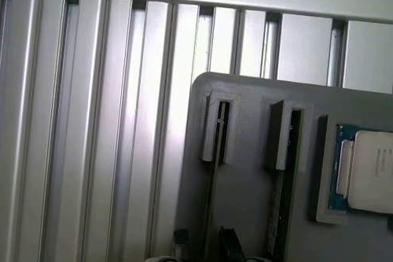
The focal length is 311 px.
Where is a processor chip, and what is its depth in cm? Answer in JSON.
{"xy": [383, 172], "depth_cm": 16.0}
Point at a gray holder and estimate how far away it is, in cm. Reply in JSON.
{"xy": [242, 176], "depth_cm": 17.4}
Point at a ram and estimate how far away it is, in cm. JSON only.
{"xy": [209, 206], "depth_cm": 16.0}
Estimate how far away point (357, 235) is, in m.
0.174
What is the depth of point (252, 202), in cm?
17.4
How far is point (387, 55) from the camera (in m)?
0.181
